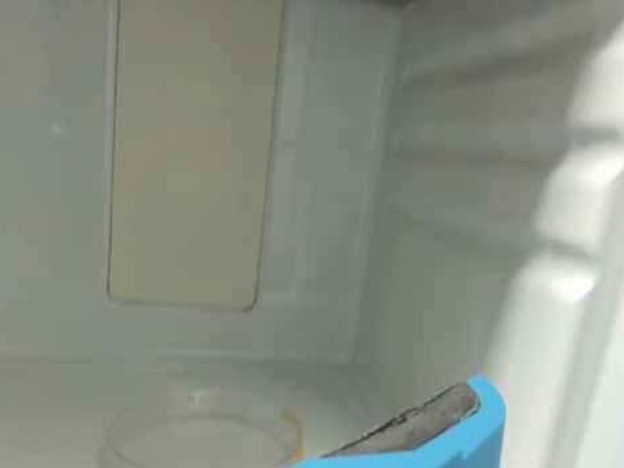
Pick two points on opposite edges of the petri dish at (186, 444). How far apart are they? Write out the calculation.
True span ≈ 10.6 cm
Edges: (106, 439), (301, 451)
Apparent span = sqrt((301 - 106)^2 + (451 - 439)^2) = 195 px
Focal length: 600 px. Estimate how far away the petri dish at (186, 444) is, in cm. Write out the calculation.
Depth = focal length * true span / apparent span = 600 * 10.6 / 195 = 32.6 cm
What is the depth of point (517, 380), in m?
0.271
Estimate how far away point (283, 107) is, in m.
0.419
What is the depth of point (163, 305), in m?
0.431
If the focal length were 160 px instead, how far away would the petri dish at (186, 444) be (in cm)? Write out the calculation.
Depth = focal length * true span / apparent span = 160 * 10.6 / 195 = 8.7 cm
